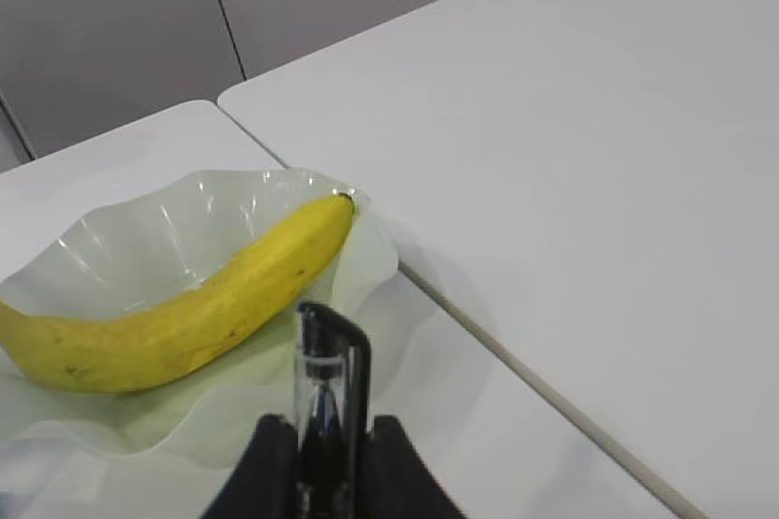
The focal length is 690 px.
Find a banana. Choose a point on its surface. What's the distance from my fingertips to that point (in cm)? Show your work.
Where the fingertips would meet: pixel (325, 436), depth ≈ 12.1 cm
Banana: pixel (137, 352), depth ≈ 35.1 cm
Ahead = object depth - fingertip depth = 35.1 - 12.1 = 23.0 cm
Right of the fingertips ≈ -9.8 cm
Down from the fingertips ≈ 0.6 cm
Distance = √(ahead² + right² + down²) = √(23.0² + (-9.8)² + 0.6²) = 25.0 cm
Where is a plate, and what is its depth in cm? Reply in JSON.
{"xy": [146, 248], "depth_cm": 42.9}
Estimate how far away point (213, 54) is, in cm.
126.3
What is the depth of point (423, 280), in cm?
39.7
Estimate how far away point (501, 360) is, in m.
0.336
